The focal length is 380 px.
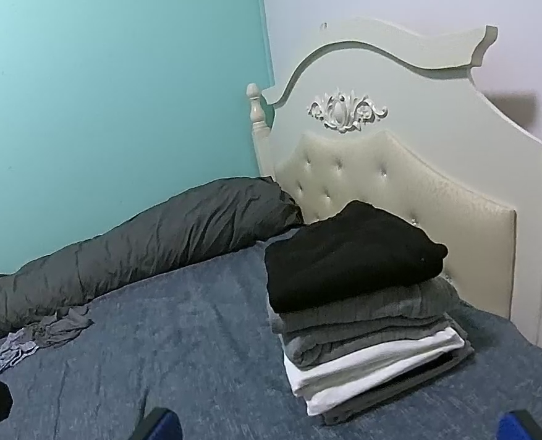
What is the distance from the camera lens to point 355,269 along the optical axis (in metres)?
0.493

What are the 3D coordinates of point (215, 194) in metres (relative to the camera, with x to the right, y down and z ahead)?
(-0.211, -0.101, 1.435)

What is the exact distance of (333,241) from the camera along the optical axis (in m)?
0.562

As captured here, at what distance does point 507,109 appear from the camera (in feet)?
2.118

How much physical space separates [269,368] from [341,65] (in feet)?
2.530

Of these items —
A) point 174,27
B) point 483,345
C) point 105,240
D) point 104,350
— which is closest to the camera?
point 483,345

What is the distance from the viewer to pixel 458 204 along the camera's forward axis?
66.9 centimetres

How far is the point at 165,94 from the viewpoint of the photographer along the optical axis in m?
1.610

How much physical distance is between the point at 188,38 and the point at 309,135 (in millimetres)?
857

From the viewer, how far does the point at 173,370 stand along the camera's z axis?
763 millimetres

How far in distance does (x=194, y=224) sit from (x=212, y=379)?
28.21 inches

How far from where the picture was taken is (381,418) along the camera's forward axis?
49.2 cm

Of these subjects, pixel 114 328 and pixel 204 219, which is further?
pixel 204 219

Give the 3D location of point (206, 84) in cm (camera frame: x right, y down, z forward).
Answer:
(-30.9, -62.7, 166.5)

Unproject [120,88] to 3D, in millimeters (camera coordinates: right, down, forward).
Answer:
(-676, -606, 1529)

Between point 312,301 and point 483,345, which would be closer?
point 312,301

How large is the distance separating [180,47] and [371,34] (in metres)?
1.086

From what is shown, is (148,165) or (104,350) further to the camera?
(148,165)

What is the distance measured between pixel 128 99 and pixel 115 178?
1.149ft

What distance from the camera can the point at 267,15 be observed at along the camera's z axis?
162.0cm

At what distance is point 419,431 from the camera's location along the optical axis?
44.6 cm

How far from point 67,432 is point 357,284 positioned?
656 mm

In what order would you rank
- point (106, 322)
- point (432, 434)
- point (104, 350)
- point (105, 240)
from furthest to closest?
point (105, 240)
point (106, 322)
point (104, 350)
point (432, 434)
